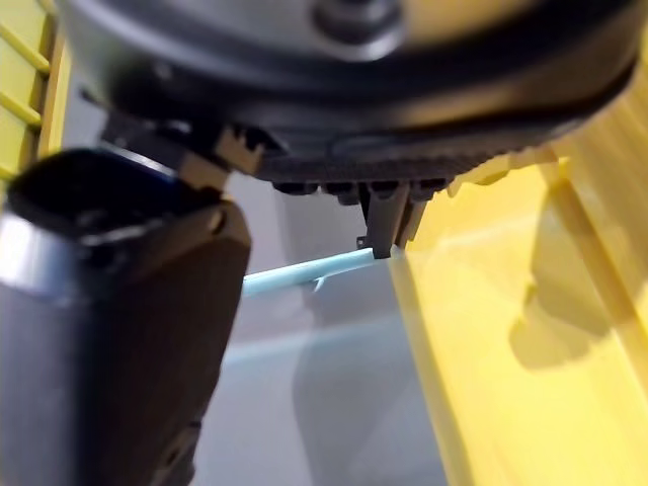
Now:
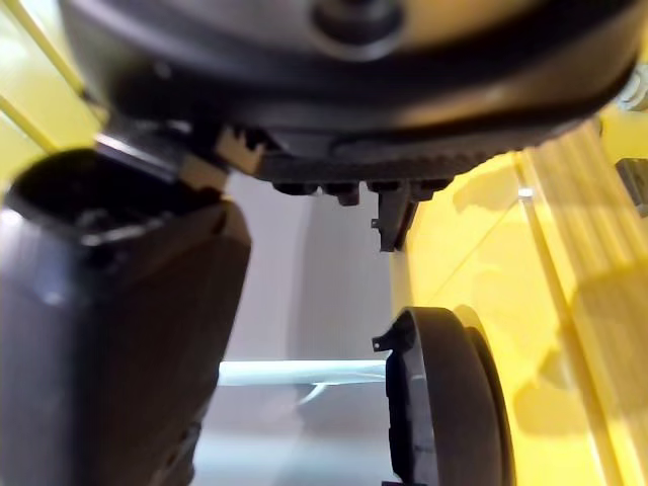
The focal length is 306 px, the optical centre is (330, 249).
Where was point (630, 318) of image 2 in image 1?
out of view
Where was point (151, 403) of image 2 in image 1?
on the gripper
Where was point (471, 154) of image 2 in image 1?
on the gripper
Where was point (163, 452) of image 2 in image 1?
on the gripper
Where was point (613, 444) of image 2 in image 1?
out of view
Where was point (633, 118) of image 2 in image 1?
out of view
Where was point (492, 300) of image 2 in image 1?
out of view
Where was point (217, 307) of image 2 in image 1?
on the gripper
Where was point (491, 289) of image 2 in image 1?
out of view
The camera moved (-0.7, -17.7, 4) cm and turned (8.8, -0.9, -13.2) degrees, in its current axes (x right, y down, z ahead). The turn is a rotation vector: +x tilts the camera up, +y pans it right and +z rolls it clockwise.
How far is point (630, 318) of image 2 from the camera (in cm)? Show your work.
Match in image 1: out of view, so can't triangulate
Depth by eye ≈ 10.2 cm
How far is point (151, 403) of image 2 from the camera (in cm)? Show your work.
Match in image 1: it moves with the camera, so can't triangulate
Depth by eye ≈ 6.2 cm
